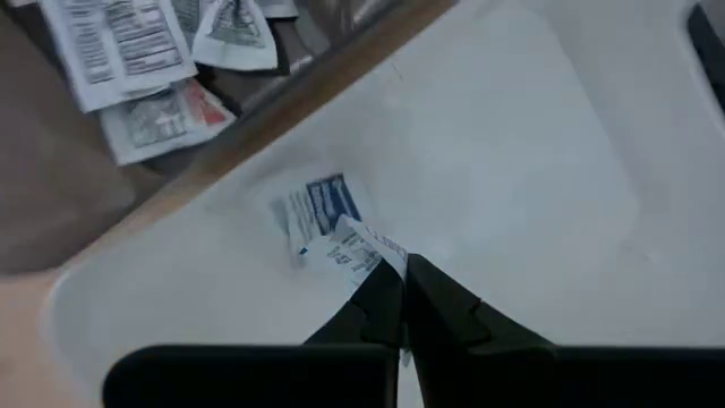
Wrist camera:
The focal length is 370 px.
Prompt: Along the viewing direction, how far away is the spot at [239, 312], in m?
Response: 0.170

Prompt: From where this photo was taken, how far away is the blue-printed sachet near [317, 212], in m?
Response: 0.158

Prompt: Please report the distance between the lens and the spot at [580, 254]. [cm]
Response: 16.9

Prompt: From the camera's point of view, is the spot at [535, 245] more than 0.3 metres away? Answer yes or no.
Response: No.

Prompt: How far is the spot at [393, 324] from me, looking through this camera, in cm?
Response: 6.5

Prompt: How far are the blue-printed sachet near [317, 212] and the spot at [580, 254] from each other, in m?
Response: 0.123

